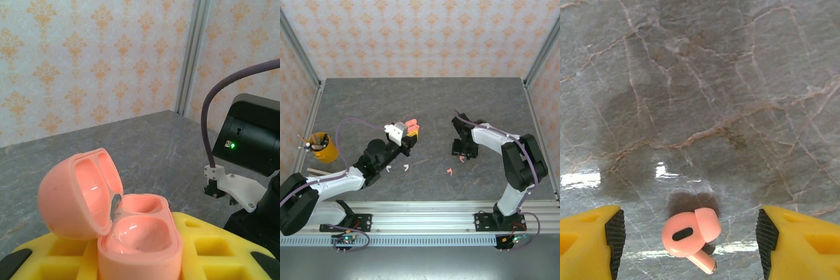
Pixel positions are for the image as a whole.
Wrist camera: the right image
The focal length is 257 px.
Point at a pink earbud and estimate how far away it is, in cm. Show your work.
Pixel: (690, 233)
Edge pixels: (662, 235), (711, 241)
Size in the image = sqrt((711 - 662)**2 + (241 - 235)**2) = 49 px
Real size ~ 1.8 cm
Distance = focal length * real size / size in the image = 257 * 1.8 / 49 = 9.4 cm
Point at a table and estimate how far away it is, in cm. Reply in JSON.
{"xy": [674, 64], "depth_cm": 8.3}
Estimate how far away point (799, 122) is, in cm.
8.9
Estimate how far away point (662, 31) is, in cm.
8.0
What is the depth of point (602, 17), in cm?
7.9
